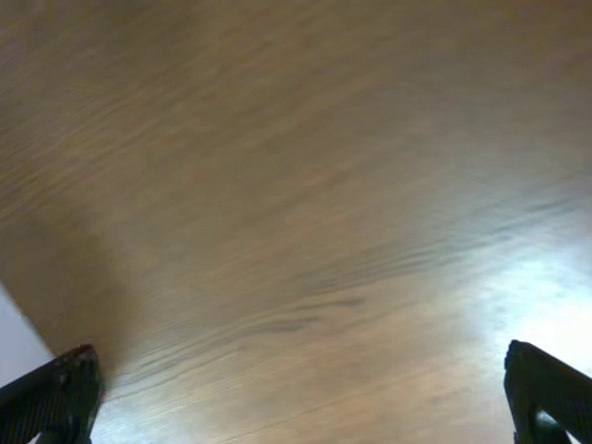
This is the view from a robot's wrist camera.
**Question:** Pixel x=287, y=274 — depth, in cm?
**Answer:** Depth: 29.4 centimetres.

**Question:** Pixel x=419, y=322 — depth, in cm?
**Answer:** Depth: 29.5 centimetres.

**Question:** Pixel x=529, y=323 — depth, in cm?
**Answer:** Depth: 28.7 centimetres.

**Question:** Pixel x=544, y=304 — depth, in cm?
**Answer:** Depth: 28.2 centimetres.

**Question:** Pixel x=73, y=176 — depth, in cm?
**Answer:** Depth: 28.9 centimetres.

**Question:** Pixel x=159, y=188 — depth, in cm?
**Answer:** Depth: 28.5 centimetres.

